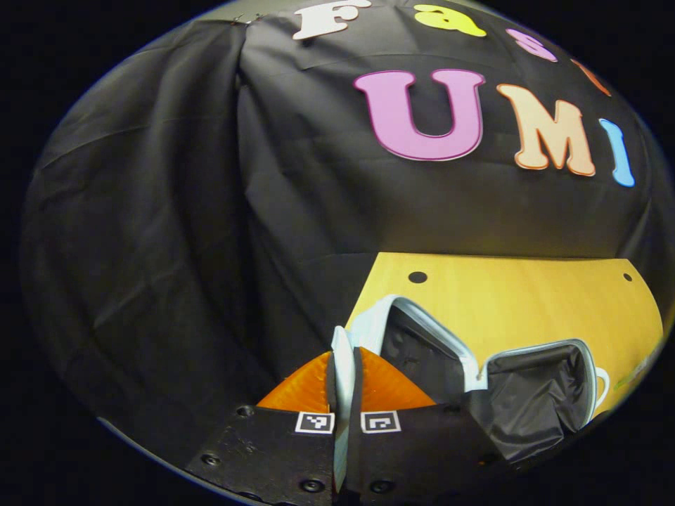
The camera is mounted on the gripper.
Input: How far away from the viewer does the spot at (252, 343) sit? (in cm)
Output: ~60.0 cm
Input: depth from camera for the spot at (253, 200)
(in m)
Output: ~0.674 m
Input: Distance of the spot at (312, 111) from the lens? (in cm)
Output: ~51.6 cm
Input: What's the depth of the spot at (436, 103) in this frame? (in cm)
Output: ~40.5 cm
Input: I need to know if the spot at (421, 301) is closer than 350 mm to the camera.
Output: No
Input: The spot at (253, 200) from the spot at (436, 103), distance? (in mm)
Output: ~627 mm
